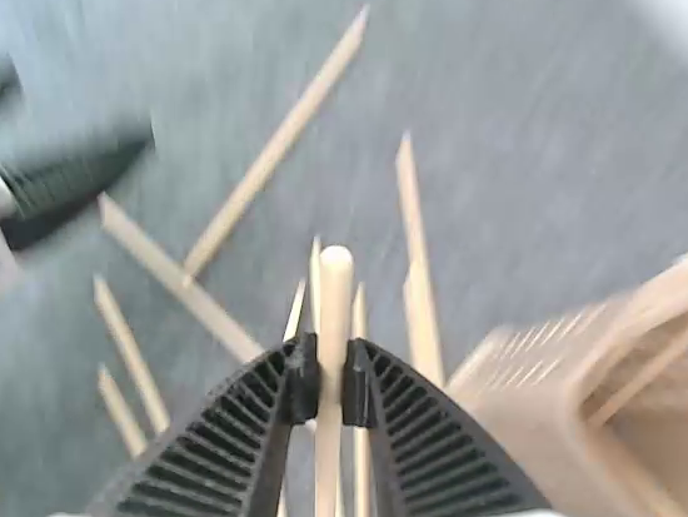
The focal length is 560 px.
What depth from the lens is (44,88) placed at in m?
0.337

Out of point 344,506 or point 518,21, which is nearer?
point 344,506

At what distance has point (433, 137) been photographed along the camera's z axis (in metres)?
0.356

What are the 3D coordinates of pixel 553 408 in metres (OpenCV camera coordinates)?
(0.066, 0.047, 0.175)

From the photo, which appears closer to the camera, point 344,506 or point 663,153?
point 344,506

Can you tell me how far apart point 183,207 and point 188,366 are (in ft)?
0.295

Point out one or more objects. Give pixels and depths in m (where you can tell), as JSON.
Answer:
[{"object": "wooden chopstick", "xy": [334, 281]}, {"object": "basket", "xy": [553, 426], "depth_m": 0.176}]

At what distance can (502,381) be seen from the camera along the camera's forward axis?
0.792ft

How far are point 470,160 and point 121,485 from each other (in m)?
0.309

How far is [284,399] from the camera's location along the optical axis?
11.3 cm

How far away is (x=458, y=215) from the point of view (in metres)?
0.346

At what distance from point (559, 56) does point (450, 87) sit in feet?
0.269

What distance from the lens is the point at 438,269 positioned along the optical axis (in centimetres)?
33.8

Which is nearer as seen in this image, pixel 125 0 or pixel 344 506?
pixel 344 506

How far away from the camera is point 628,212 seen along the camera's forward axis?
359mm

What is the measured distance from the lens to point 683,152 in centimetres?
37.3

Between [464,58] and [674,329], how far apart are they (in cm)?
23.1

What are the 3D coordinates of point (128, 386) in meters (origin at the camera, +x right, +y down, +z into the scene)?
(-0.113, 0.067, 0.305)
